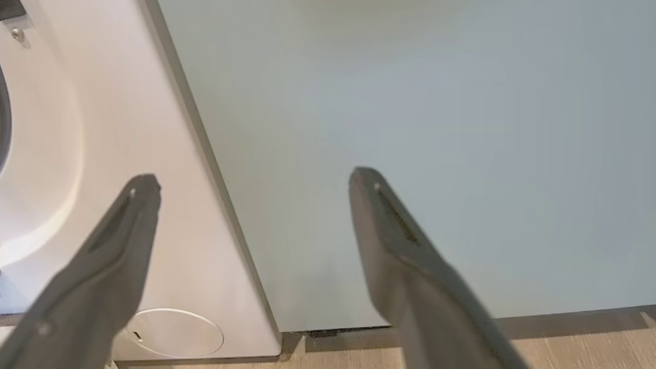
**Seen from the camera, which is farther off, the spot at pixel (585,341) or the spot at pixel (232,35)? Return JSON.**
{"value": "spot at pixel (585,341)"}

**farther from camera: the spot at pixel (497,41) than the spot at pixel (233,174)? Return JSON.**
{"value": false}

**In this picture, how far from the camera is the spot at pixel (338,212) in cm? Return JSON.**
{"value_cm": 39.7}

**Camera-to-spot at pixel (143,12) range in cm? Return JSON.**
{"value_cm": 26.5}

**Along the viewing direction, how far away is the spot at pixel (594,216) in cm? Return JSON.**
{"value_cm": 41.5}

